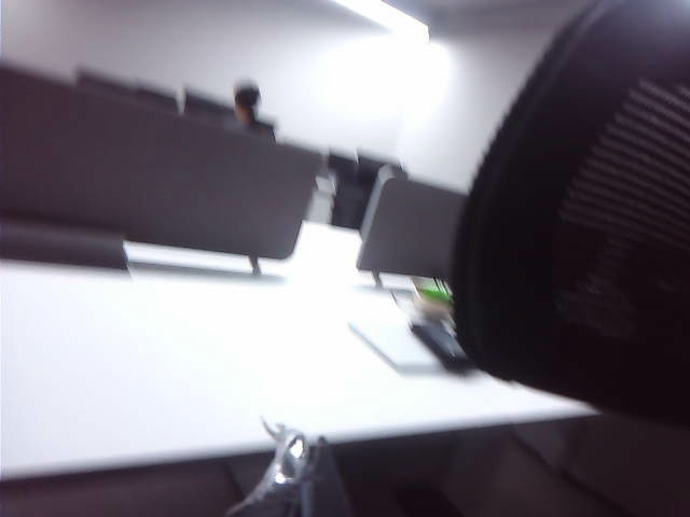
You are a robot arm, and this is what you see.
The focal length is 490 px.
Input: Is it the case that the table at column 163, row 367 is closer to the camera than the point at column 212, row 56?
(A) No
(B) Yes
Output: (B) Yes
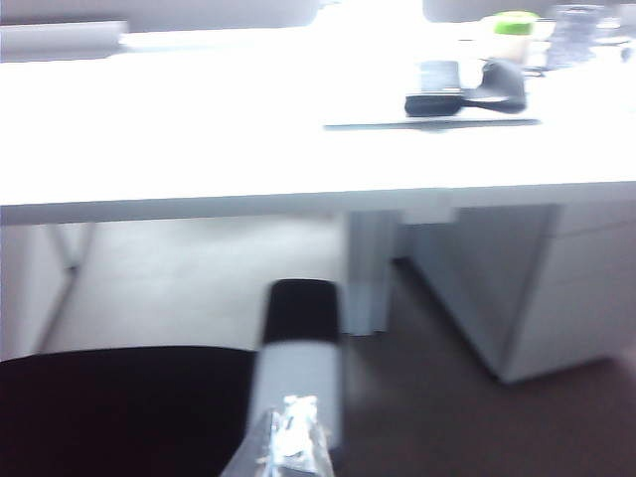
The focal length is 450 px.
Input: Is it the case that the point at column 280, row 33 is closer to the camera than the table at column 200, row 139?
(A) No
(B) Yes
Output: (A) No
